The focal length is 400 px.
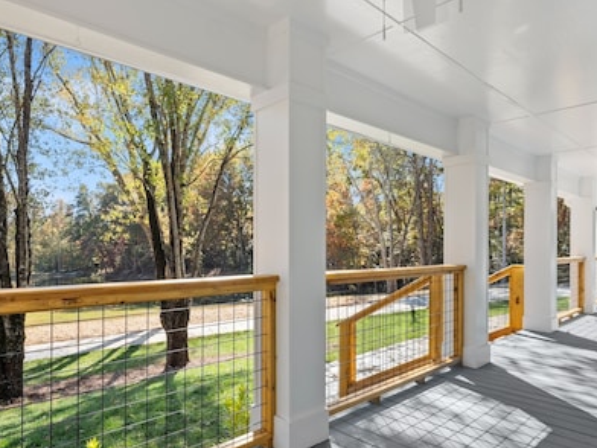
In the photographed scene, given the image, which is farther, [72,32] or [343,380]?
[343,380]

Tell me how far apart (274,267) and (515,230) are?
1718cm

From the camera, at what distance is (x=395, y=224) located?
11.0 m

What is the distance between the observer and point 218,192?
224 inches

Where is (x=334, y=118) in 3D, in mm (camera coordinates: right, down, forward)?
(242, -773, 3074)

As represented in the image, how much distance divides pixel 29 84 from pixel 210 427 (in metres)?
3.99

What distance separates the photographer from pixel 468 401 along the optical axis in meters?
3.13

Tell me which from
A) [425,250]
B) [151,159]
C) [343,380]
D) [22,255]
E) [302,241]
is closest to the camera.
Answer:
[302,241]

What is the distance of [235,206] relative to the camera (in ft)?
24.7

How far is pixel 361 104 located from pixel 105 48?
187cm

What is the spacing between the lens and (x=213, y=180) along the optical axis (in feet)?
18.7

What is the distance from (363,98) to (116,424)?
4.05 m

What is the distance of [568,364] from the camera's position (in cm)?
423

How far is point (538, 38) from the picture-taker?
267cm

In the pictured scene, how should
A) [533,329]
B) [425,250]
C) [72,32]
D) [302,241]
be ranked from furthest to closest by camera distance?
[425,250] → [533,329] → [302,241] → [72,32]

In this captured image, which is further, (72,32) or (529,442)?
(529,442)

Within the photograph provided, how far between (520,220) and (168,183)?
15.9 meters

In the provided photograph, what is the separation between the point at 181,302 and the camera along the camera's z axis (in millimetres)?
5171

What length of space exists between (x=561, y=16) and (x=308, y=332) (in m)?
2.25

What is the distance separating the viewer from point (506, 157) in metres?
5.20

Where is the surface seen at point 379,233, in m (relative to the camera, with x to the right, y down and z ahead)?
(1.89, 0.27, 9.95)

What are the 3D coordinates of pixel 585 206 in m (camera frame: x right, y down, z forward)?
(4.94, -0.27, 7.58)

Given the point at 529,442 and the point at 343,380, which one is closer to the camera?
the point at 529,442
